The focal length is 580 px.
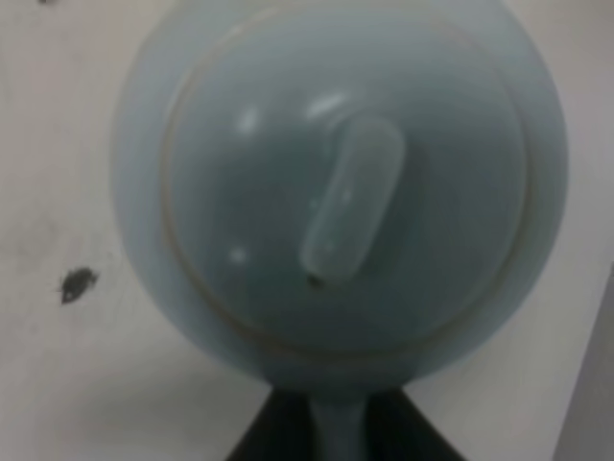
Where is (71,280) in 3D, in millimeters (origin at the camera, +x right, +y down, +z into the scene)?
(-68, 13, 169)

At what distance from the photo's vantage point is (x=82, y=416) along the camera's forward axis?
18.6 centimetres

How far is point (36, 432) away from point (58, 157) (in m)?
0.086

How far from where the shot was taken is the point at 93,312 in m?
0.175

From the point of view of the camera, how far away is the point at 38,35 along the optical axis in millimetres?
150

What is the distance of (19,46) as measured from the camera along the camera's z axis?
14.9cm

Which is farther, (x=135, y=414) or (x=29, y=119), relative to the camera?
(x=135, y=414)

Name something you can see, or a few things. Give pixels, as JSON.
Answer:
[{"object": "teapot", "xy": [340, 192]}]

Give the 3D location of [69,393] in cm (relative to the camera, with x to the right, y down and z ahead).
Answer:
(-7.3, 4.9, 18.2)

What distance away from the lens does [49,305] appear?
169 mm

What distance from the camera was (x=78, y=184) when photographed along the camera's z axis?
0.536ft

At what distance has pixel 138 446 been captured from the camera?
0.194m

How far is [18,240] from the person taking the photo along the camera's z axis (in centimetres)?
16.0

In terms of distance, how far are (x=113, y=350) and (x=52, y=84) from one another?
0.263 feet
